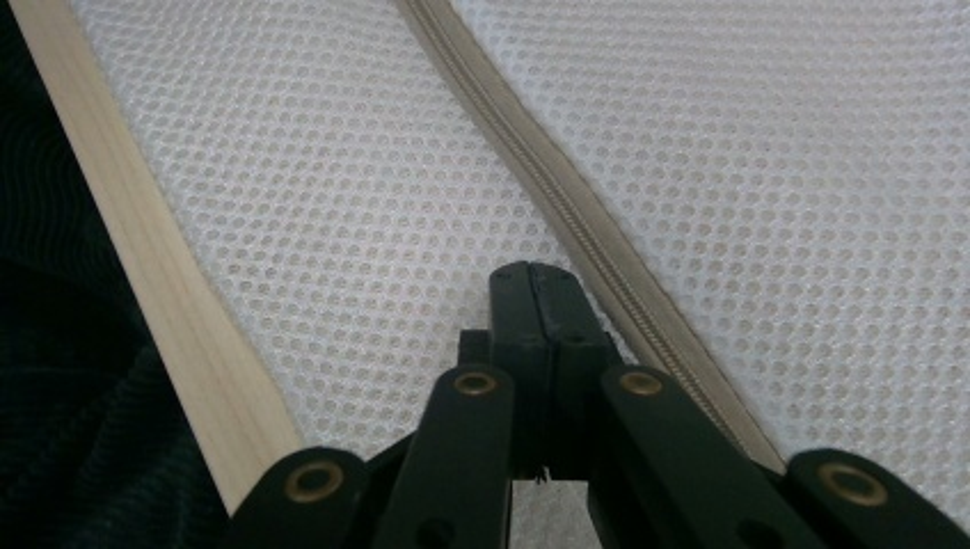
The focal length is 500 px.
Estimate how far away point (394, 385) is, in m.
0.105
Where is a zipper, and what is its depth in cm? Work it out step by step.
Pixel: (595, 255)
Opposite edges: (568, 250), (611, 219)
Size in the image = √((611 − 568)² + (250 − 219)²) = 53 px
Physical size ≈ 1.2 cm
Distance from the camera = focal length × physical size / size in the image = 500 × 1.2 / 53 = 11.3 cm
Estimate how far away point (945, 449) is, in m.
0.100
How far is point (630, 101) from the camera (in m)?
0.121
